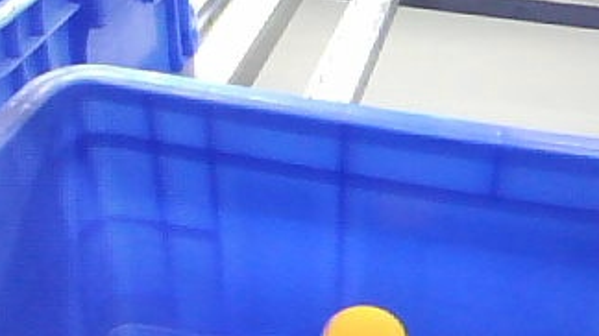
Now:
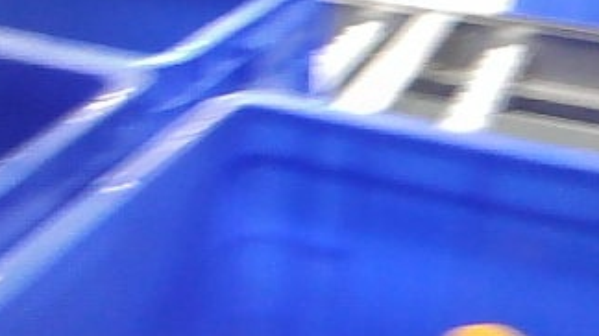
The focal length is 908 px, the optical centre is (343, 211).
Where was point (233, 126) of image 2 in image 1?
[63, 106]
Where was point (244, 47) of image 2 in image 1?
out of view
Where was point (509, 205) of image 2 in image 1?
[381, 178]
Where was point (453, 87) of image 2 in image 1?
out of view
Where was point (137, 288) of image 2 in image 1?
out of view
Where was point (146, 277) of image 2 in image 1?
out of view
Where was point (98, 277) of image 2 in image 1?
out of view
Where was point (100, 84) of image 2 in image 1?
out of view
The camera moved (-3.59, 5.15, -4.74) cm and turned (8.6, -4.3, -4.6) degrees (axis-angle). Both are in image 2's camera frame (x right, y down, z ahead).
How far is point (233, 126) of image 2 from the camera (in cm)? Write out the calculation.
Same point in image 1: (63, 106)
Lens distortion: small
With the camera's turn undone = (63, 106) rotated by (-8.6, 4.3, 4.6) degrees = (142, 225)
Parallax in y = 225 - 126 = 99 px
Pixels from centre = 225 - 211 = 14 px
Depth = (focal length * move down - pixels from centre * move ahead) / parallax = (908 * 5.15 - 14 * (-4.74)) / 99 = (4676.2 - (-66.36)) / 99 = 4742.56 / 99 = 47.9 cm
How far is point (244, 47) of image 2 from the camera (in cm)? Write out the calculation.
Same point in image 1: out of view, so can't triangulate
Estimated depth: about 61.3 cm
